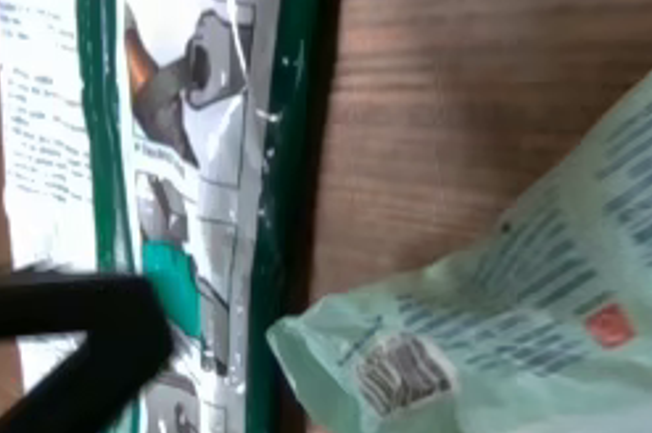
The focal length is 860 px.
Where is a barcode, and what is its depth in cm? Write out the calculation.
Location: (405, 376)
Edge pixels: (389, 338), (414, 405)
Size in pixels = √((414 - 389)² + (405 - 338)²) = 72 px
Physical size ≈ 1.2 cm
Distance from the camera = focal length · physical size / size in pixels = 860 · 1.2 / 72 = 14.3 cm
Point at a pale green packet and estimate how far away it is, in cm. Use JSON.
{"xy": [632, 394], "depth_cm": 11.5}
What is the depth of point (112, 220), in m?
0.239
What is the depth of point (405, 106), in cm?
16.4
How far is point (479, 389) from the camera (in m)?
0.136
